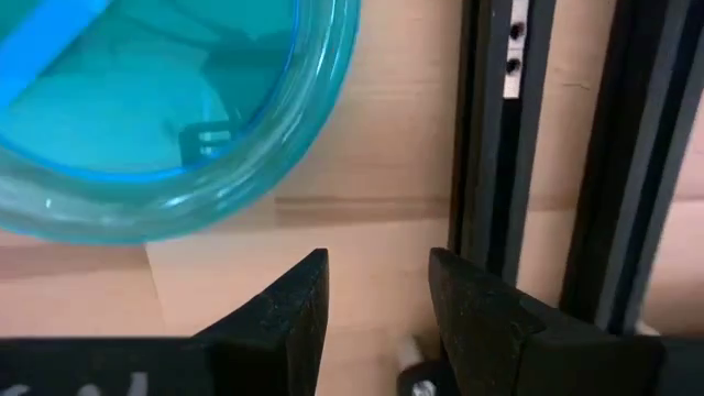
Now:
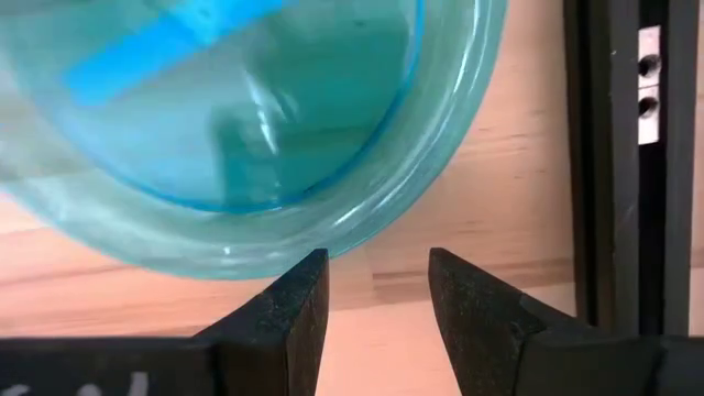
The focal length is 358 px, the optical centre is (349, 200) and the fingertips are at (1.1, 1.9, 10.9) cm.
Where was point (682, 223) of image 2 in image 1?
[526, 174]
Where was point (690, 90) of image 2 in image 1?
[543, 59]
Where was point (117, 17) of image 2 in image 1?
out of view
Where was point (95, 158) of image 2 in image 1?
out of view
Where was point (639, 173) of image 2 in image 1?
[501, 122]
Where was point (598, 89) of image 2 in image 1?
[481, 46]
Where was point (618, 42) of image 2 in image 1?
[497, 6]
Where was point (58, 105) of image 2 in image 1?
out of view
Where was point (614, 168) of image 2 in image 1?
[483, 116]
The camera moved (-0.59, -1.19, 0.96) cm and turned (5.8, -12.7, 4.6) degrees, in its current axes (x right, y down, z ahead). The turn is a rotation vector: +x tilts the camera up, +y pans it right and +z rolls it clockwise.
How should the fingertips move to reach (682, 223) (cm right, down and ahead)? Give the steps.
Match in image 1: (526, 174)
Lens distortion: small
Corrected for the turn = (526, 174) rotated by (-5.8, 12.7, -4.6) degrees = (636, 190)
Disparity in x = 636 - 682 = -46 px
Pixels from centre = 636 - 349 = 287 px
Depth = (focal length × move right - pixels from centre × move ahead) / disparity = (358 × (-0.59) - 287 × 0.96) / (-46) = (-211.22 - 275.52) / (-46) = -486.74 / (-46) = 10.6 cm
Right of the camera = (x - centre x) × depth / focal length = (682 - 349) × 10.6 / 358 = 9.9 cm
Down from the camera = (y - centre y) × depth / focal length = (223 - 200) × 10.6 / 358 = 0.7 cm
Offset = (right, down, depth) - fingertips = (9.9, 0.7, 10.6) - (1.1, 1.9, 10.9) = (8.8, -1.2, -0.3) cm
If I closed now, would that point be between the fingertips? no
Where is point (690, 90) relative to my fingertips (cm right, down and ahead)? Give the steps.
Match in image 1: (543, 59)
Lens distortion: small
Corrected for the turn = (543, 59) rotated by (-5.8, 12.7, -4.6) degrees = (638, 61)
Disparity in x = 638 - 690 = -52 px
Pixels from centre = 638 - 349 = 289 px
Depth = (focal length × move right - pixels from centre × move ahead) / disparity = (358 × (-0.59) - 289 × 0.96) / (-52) = (-211.22 - 277.44) / (-52) = -488.66 / (-52) = 9.4 cm
Right of the camera ≈ 9.1 cm
Down from the camera ≈ -2.9 cm
Offset = (right, down, depth) - fingertips = (9.1, -2.9, 9.4) - (1.1, 1.9, 10.9) = (8.0, -4.8, -1.5) cm
If I closed now, would that point be between the fingertips? no
